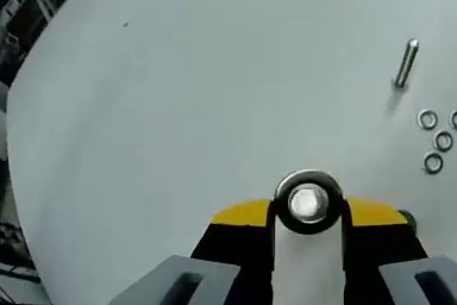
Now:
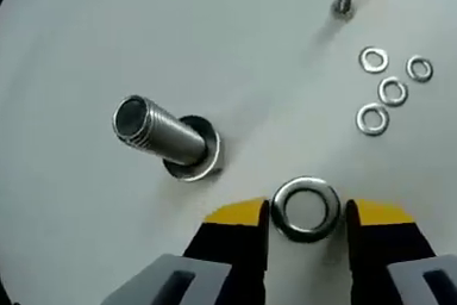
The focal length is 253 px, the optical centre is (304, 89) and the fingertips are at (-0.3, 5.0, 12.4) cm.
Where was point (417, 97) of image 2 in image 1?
out of view
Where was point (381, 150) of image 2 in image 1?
[439, 184]
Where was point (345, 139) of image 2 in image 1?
[416, 180]
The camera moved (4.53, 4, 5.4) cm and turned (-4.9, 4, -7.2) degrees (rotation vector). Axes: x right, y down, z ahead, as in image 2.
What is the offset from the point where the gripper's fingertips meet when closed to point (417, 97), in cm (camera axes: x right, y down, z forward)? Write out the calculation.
Same point in image 1: out of view, so can't triangulate
Estimated depth ~ 14.7 cm
Right of the camera ~ 7.0 cm
Down from the camera ~ 0.5 cm
From the fingertips = (right, down, depth) - fingertips = (7.0, 0.5, 14.7) - (-0.3, 5.0, 12.4) = (7.3, -4.5, 2.3) cm
Between the fingers? no
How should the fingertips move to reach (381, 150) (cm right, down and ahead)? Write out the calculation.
Same point in image 1: (439, 184)
Lens distortion: too large to triangulate
Estimated depth ~ 13.4 cm
Right of the camera ~ 4.3 cm
Down from the camera ~ 3.4 cm
From the fingertips = (right, down, depth) - fingertips = (4.3, 3.4, 13.4) - (-0.3, 5.0, 12.4) = (4.6, -1.6, 1.0) cm
Between the fingers? maybe
